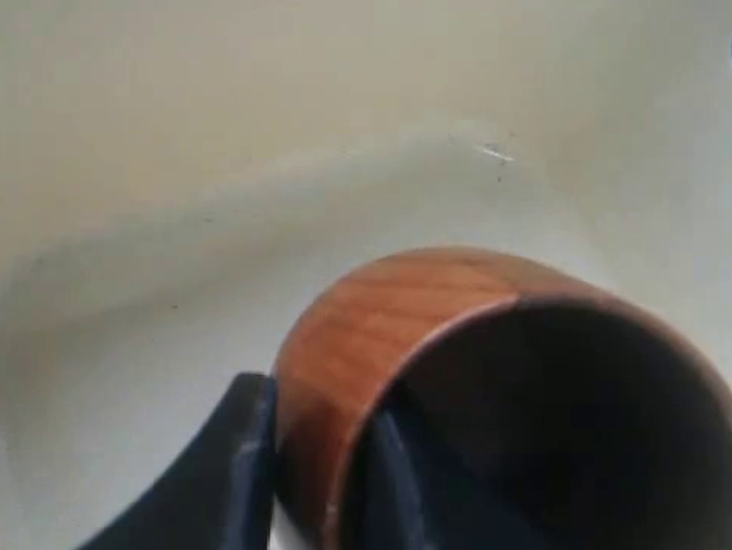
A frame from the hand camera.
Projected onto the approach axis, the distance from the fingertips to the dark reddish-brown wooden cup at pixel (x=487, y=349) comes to 1.3 centimeters.
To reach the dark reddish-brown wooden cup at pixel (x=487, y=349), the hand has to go right.
